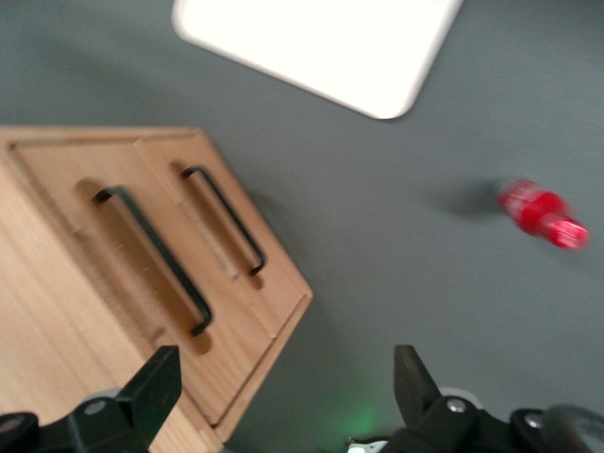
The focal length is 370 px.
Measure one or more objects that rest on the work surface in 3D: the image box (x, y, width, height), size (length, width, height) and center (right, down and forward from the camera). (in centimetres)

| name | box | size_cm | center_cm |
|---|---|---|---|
| red bottle | [496, 178, 93, 72] | [5.3, 4.3, 17.1] | [26.9, -2.3, 41.6] |

